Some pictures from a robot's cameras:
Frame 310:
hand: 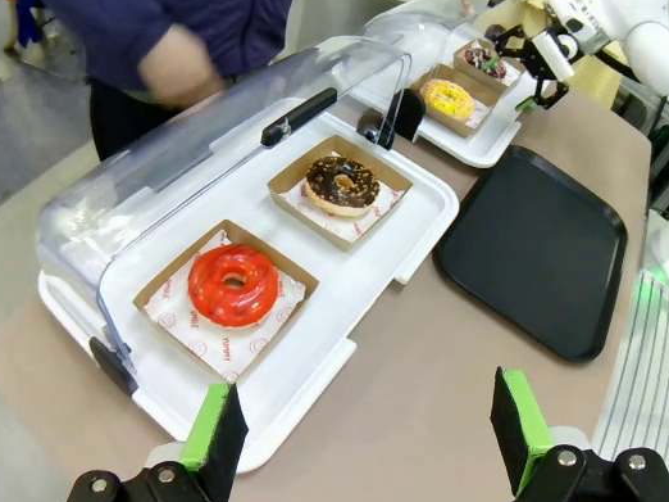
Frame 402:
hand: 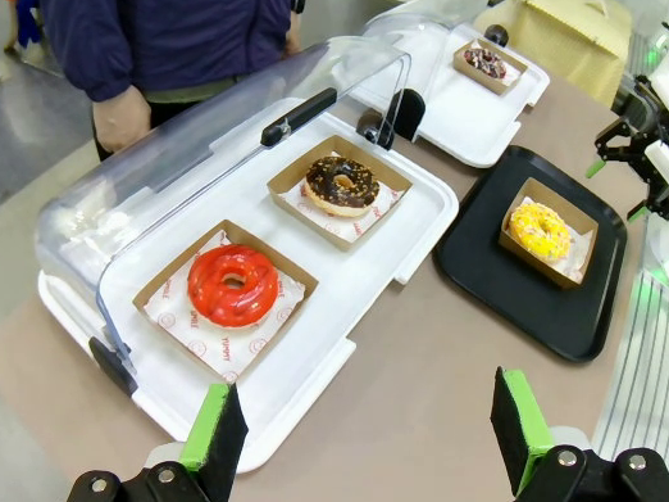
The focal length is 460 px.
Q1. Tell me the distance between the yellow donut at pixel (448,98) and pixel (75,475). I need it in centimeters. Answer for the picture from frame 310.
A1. 74.6

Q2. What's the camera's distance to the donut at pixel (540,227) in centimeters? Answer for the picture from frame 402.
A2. 60.0

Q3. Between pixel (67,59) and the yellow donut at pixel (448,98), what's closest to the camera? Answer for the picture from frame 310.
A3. yellow donut at pixel (448,98)

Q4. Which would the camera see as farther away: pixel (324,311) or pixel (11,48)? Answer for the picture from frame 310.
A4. pixel (11,48)

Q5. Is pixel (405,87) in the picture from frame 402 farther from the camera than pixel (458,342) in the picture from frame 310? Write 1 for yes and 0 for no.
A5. 1

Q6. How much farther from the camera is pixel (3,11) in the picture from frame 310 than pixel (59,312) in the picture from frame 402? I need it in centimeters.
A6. 199.9

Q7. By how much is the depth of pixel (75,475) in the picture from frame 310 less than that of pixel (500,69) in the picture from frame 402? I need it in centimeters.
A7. 51.1

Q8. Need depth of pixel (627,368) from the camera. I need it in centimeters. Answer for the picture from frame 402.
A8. 53.4

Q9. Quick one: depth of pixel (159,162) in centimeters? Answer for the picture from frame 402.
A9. 39.3

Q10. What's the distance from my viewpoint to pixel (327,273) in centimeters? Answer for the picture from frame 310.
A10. 52.9

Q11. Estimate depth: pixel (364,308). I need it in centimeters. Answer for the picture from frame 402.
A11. 49.7

